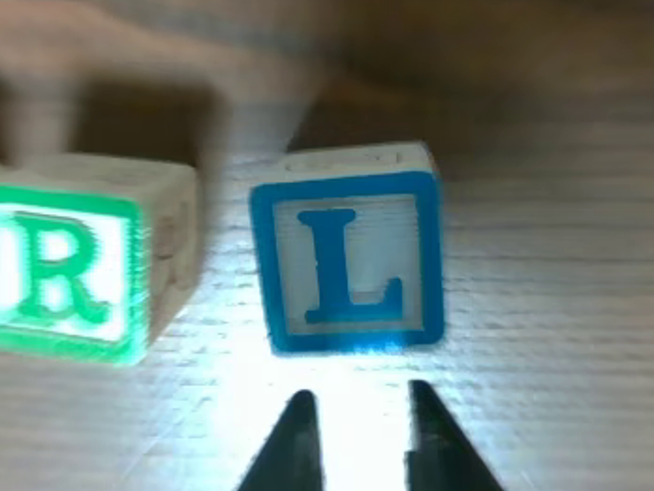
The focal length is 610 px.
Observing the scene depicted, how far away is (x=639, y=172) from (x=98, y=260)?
0.336 ft

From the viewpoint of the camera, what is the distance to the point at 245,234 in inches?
5.12

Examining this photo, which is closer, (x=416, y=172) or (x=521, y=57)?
(x=416, y=172)

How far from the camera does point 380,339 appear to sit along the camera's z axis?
10.1 cm

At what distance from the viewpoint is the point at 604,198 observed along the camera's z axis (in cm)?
12.0

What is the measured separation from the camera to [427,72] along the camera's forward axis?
0.12 metres

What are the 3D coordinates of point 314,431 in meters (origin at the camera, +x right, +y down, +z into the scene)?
(-0.002, 0.025, 0.083)

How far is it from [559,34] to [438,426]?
0.08 m

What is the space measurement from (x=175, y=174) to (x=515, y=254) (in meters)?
0.07

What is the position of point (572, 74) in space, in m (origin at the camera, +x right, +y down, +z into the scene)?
(0.047, -0.033, 0.114)

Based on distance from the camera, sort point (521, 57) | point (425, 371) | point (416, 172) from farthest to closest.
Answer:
point (425, 371), point (521, 57), point (416, 172)

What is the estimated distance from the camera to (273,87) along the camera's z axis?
12.1cm

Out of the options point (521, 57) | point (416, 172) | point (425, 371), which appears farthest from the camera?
point (425, 371)

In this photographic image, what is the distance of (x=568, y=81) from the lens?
0.376ft

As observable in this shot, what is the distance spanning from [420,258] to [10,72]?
92 mm

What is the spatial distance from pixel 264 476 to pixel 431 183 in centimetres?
4.8

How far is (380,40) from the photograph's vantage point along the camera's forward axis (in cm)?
11.6

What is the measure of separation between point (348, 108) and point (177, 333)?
6.3 centimetres

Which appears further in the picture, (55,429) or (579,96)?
(55,429)

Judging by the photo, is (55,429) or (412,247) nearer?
(412,247)

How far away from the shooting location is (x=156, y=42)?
12.0 cm

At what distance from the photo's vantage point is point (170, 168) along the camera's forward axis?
0.12 metres

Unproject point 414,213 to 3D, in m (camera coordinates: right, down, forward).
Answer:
(0.014, -0.005, 0.095)
